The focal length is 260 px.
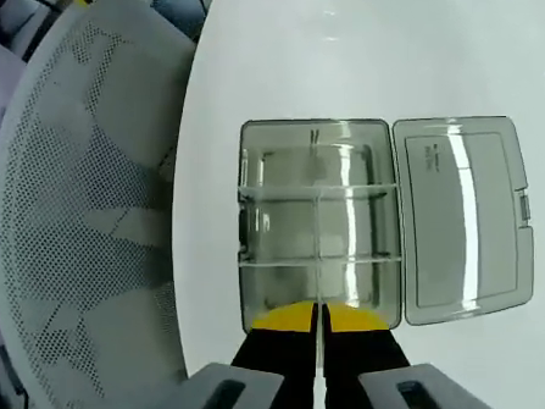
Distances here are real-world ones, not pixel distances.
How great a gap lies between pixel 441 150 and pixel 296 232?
0.141 metres

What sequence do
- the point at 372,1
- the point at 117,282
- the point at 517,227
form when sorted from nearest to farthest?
1. the point at 517,227
2. the point at 117,282
3. the point at 372,1

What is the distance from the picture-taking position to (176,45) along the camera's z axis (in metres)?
0.251

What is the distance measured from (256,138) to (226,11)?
22.6 cm

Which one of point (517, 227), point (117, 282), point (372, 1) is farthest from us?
point (372, 1)

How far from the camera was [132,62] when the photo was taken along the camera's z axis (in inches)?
8.40

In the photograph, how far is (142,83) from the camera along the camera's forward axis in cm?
23.2

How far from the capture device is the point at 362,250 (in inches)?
8.34

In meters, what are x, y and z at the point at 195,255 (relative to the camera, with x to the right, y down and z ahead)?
(-0.072, 0.048, 0.230)

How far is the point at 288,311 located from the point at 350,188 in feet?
0.484

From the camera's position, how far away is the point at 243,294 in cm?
17.4

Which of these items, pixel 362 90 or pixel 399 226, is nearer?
pixel 399 226

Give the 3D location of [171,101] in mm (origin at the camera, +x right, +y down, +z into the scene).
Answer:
(-123, -116, 269)

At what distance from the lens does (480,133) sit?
155 mm

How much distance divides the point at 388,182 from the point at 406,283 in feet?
0.265

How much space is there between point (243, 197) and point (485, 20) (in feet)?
1.581

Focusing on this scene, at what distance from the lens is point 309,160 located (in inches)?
8.92

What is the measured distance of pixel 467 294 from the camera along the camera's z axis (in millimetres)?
148

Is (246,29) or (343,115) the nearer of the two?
(343,115)

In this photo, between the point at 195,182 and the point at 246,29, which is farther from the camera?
the point at 246,29

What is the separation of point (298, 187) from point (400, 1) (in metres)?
0.317

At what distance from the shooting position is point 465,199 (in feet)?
0.526

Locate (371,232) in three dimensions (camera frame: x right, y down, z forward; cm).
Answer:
(8.6, 2.6, 21.3)
